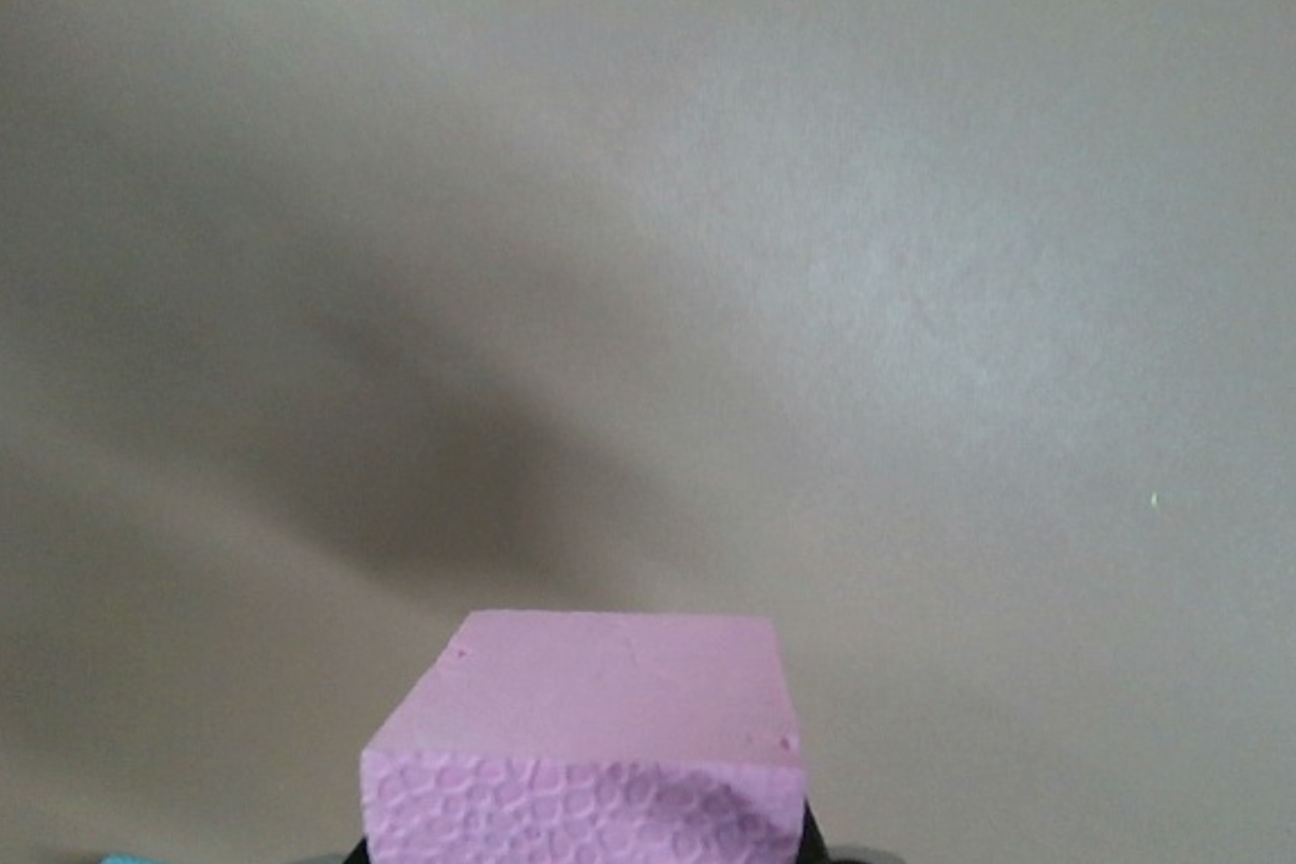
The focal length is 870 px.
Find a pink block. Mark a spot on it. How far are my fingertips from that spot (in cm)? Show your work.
Where the fingertips would meet: at (605, 793), depth ≈ 16.4 cm
Pink block: at (583, 788), depth ≈ 11.2 cm
Ahead = object depth - fingertip depth = 11.2 - 16.4 = -5.2 cm
Right of the fingertips ≈ 0.1 cm
Down from the fingertips ≈ -1.9 cm
Straight-line distance = √(ahead² + right² + down²) = √((-5.2)² + 0.1² + (-1.9)²) = 5.5 cm
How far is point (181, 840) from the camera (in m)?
0.342
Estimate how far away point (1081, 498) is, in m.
0.299
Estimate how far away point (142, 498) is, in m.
0.306
